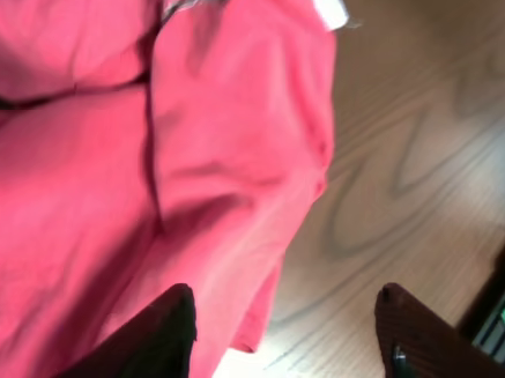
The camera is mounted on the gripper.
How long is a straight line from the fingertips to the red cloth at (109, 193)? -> Approximately 0.201 m.
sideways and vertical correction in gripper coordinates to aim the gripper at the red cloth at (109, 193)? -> Left by 0.122 m; down by 0.054 m.
